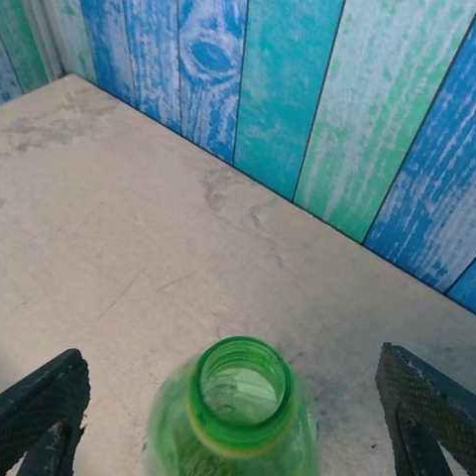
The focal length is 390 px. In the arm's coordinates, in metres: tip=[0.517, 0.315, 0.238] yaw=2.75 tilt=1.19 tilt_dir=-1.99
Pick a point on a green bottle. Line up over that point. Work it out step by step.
Green bottle: at (237, 416)
Spot straight below the gripper: (230, 393)
Offset right in the picture ~ 0.003 m
Offset up in the picture ~ -0.006 m
Picture right, in the arm's axes = (cos(yaw), sin(yaw)) = (cos(2.75), sin(2.75)) = (-0.924, 0.382)
Picture up, in the arm's axes = (-sin(yaw), cos(yaw)) = (-0.382, -0.924)
Move = offset right * picture right + offset up * picture up = 0.003 * (-0.924, 0.382) + (-0.006) * (-0.382, -0.924) = (0.000, 0.007) m
Goal = tip + move = (0.517, 0.315) + (0.000, 0.007) = (0.517, 0.322) m
Length of the move = sqrt(0.000**2 + 0.007**2) = 0.007 m
Already lined up (within 0.02 m)? 0.007 < 0.02, so yes
